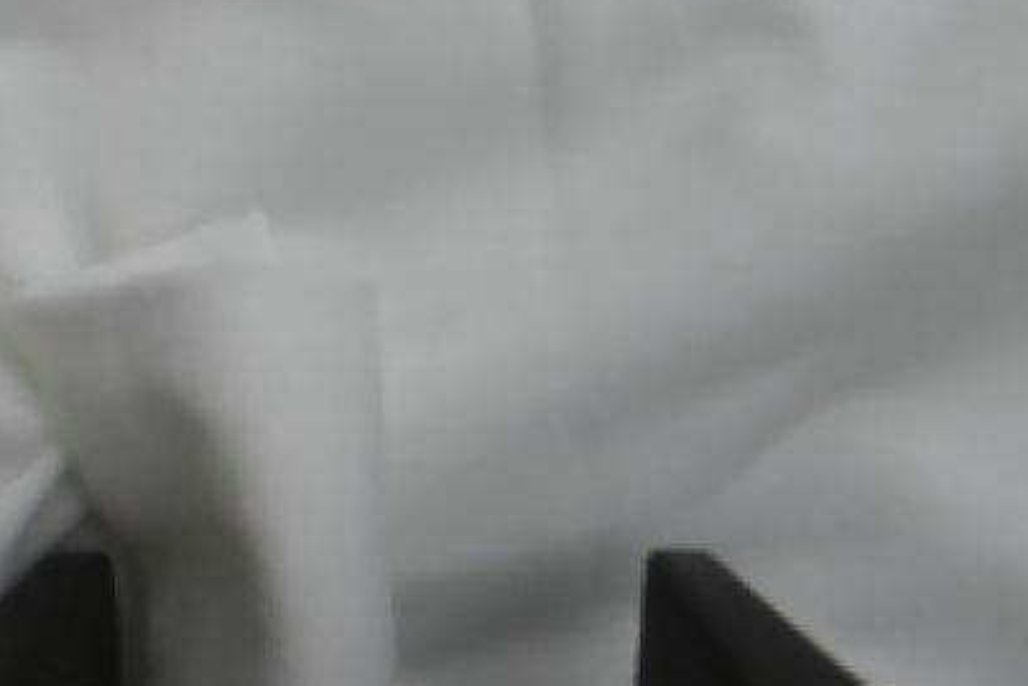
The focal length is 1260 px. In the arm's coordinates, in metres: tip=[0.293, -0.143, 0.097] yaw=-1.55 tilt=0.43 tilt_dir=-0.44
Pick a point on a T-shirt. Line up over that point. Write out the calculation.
T-shirt: at (235, 424)
Where the gripper would land: (361, 607)
Offset right in the image ≈ -0.014 m
Offset up in the image ≈ 0.021 m
Image right, in the arm's axes = (cos(yaw), sin(yaw)) = (cos(-1.55), sin(-1.55)) = (0.021, -1.000)
Image up, in the arm's axes = (-sin(yaw), cos(yaw)) = (1.000, 0.021)
Move = offset right * image right + offset up * image up = -0.014 * (0.021, -1.000) + 0.021 * (1.000, 0.021) = (0.021, 0.014) m
New position = tip + move = (0.293, -0.143) + (0.021, 0.014) = (0.314, -0.129) m
Length of the move = sqrt(0.021^2 + 0.014^2) = 0.025 m
Lined up to begin with (within 0.02 m)? 0.025 >= 0.02, so no
